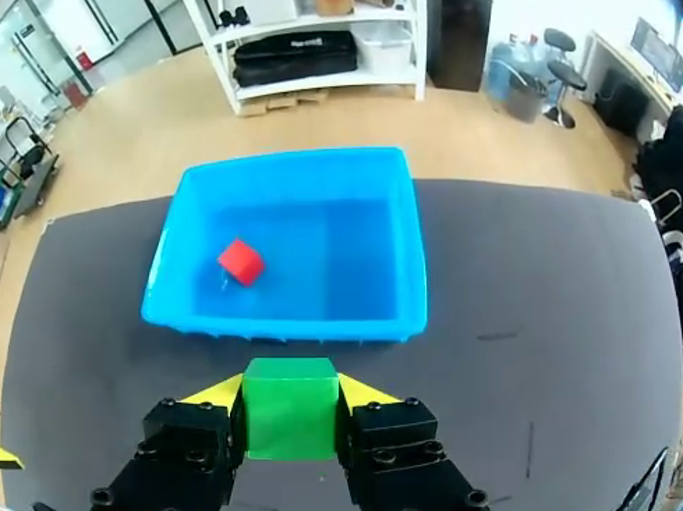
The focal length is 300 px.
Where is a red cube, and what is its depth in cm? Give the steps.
Location: (240, 261)
Edges: (227, 247), (257, 276)
Span in the image = sqrt((257 - 227)^2 + (276 - 247)^2) = 42 px
Physical span ≈ 4.1 cm
Distance from the camera = focal length * physical span / span in the image = 300 * 4.1 / 42 = 29.3 cm
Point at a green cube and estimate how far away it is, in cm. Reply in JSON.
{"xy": [292, 408], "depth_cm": 8.9}
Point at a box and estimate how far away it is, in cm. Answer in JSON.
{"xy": [289, 308], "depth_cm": 27.6}
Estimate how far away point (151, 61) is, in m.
2.45
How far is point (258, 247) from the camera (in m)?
0.31
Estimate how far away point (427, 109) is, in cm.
134.0
